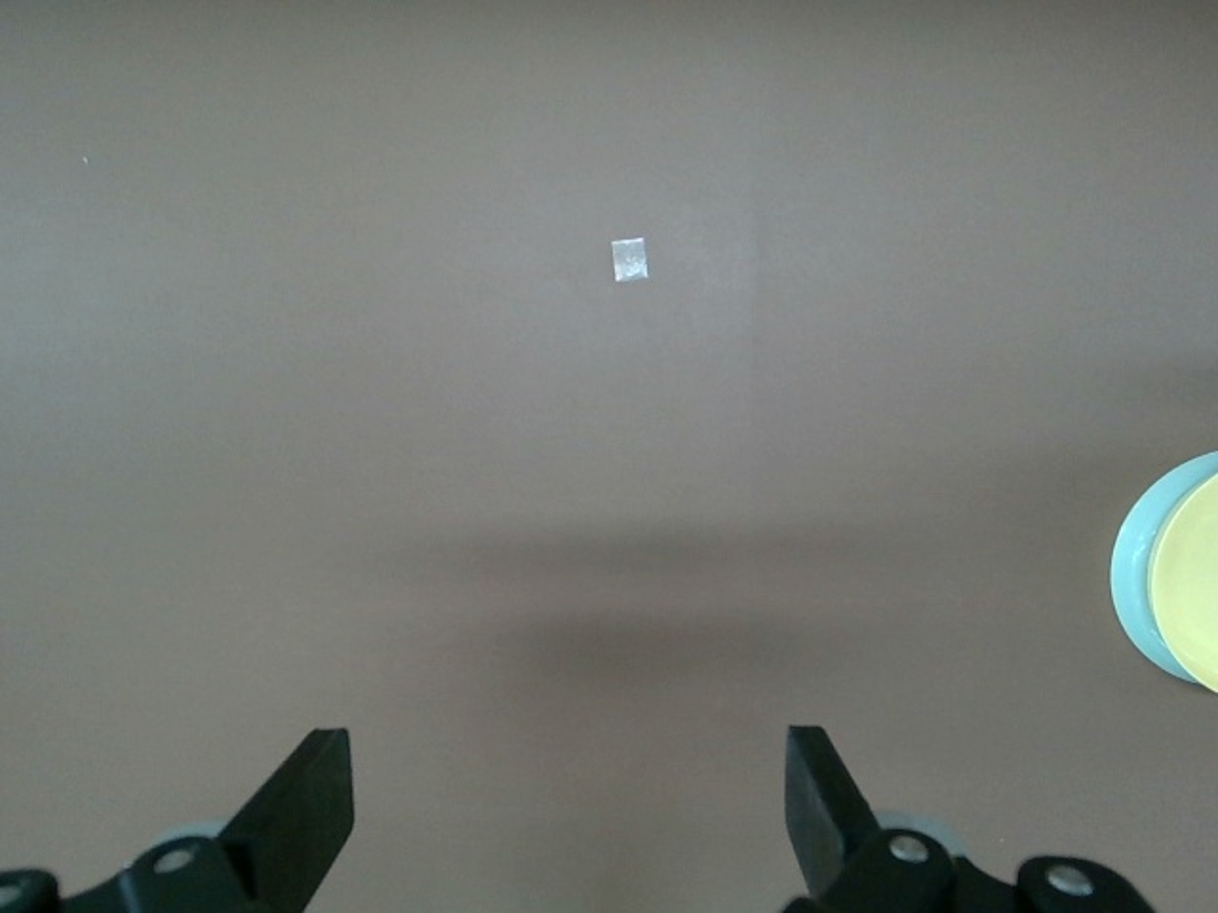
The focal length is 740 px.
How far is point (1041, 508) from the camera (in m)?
0.547
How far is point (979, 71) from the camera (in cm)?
51.5
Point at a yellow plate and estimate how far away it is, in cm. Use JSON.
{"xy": [1186, 550], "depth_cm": 51.7}
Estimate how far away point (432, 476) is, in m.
0.573
